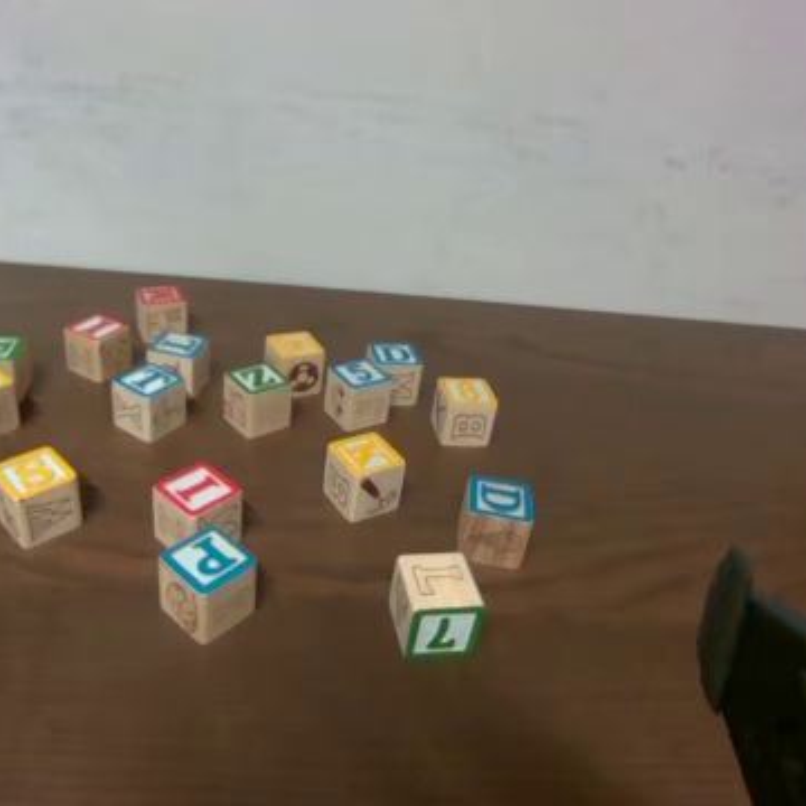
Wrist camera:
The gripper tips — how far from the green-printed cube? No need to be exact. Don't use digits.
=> Two hundred three millimetres
